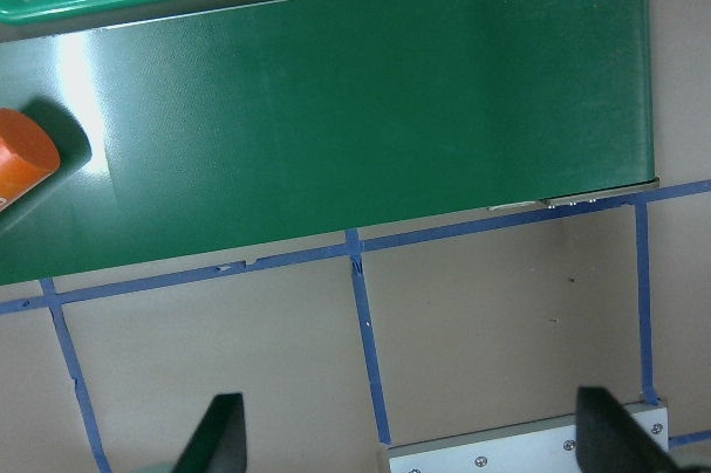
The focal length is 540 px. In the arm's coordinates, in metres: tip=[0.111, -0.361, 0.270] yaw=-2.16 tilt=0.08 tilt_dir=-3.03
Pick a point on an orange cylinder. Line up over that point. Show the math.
Orange cylinder: pixel (25, 156)
Where the gripper would land: (364, 220)
Error right in the picture ≈ -0.202 m
Error up in the picture ≈ 0.063 m
Picture right, in the arm's axes = (cos(yaw), sin(yaw)) = (cos(-2.16), sin(-2.16)) = (-0.556, -0.831)
Picture up, in the arm's axes = (-sin(yaw), cos(yaw)) = (0.831, -0.556)
Move = error right × picture right + error up × picture up = -0.202 × (-0.556, -0.831) + 0.063 × (0.831, -0.556) = (0.165, 0.133) m
Target = tip + move = (0.111, -0.361) + (0.165, 0.133) = (0.276, -0.228) m
Distance to move = √(0.165² + 0.133²) = 0.212 m
Already lined up (within 0.02 m)? 0.212 ≥ 0.02, so no
